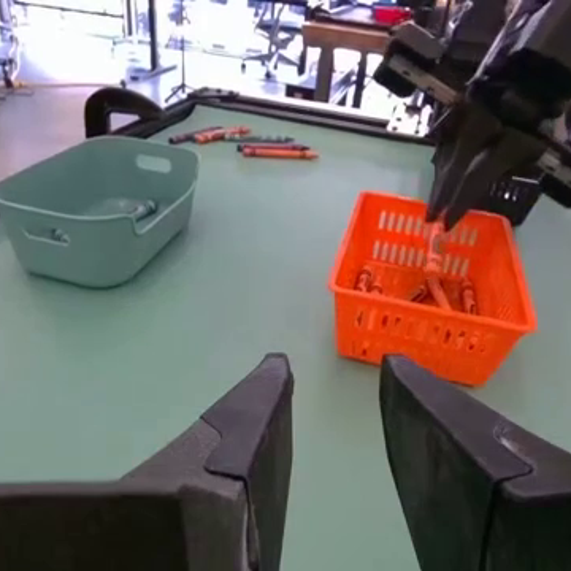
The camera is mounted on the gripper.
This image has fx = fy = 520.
1. Give your best guess for how wide the teal tray at pixel (84, 245) is.
16.2 cm.
2. what depth is the orange tray at pixel (459, 343) at
30.2 cm.
